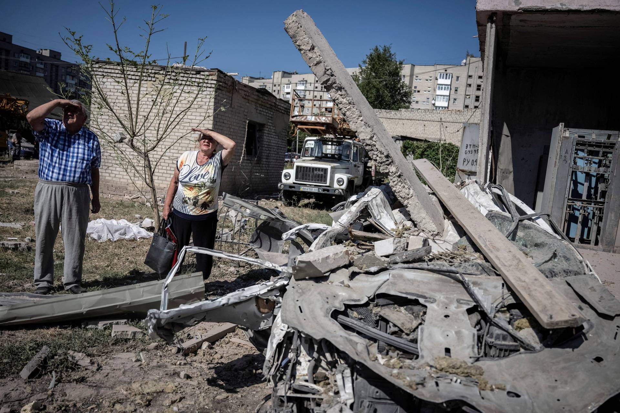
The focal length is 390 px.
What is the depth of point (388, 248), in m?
2.850
